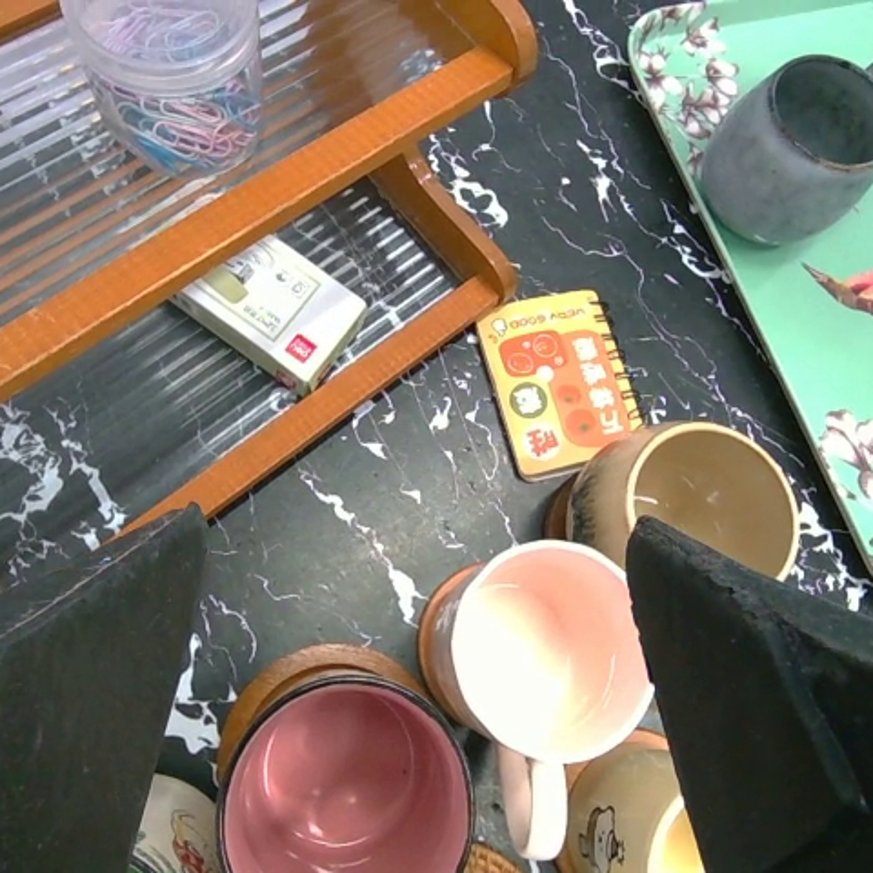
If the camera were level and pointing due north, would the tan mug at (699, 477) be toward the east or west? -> East
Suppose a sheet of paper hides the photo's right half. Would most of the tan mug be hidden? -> Yes
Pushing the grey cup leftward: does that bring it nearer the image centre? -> Yes
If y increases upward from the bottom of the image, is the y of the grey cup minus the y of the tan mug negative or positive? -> Positive
